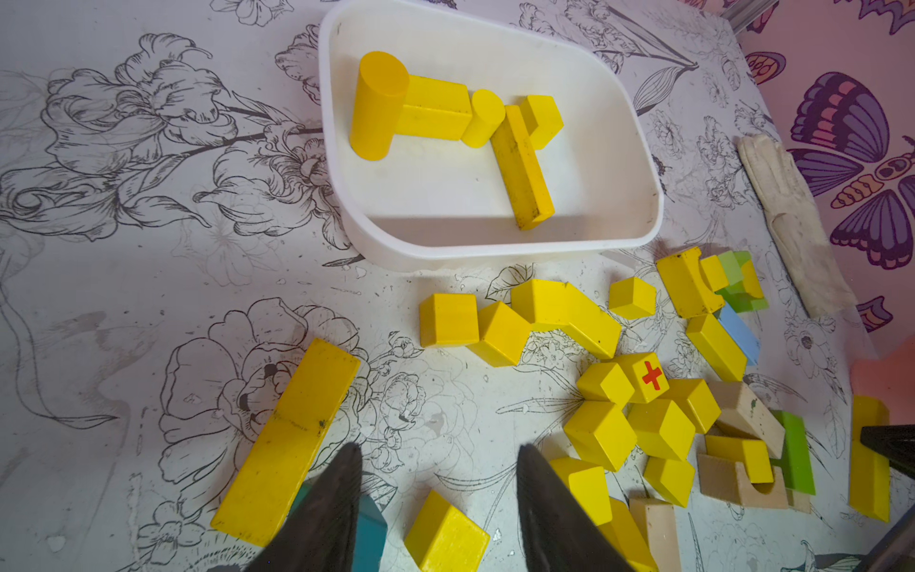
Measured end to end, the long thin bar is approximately 8.7 cm.
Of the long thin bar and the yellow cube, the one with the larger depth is the long thin bar.
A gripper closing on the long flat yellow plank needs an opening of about 3.0 cm.
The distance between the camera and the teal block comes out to 14.8 cm.
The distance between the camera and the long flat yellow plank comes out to 16.4 cm.
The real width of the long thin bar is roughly 3.0 cm.
